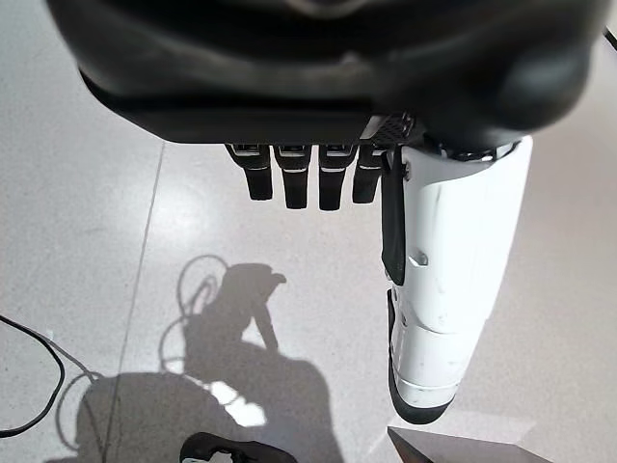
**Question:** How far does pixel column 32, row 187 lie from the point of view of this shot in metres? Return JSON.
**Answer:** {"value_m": 0.551}

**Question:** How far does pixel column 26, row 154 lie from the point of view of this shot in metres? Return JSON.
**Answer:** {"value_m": 0.570}

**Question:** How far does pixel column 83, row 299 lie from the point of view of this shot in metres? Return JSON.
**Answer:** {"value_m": 0.503}

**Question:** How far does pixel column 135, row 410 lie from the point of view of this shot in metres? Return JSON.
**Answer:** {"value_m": 0.463}

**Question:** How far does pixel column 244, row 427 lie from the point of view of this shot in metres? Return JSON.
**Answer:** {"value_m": 0.481}

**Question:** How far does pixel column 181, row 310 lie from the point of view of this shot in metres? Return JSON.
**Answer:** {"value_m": 0.526}

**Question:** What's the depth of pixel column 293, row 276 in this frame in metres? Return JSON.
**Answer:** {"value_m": 0.592}

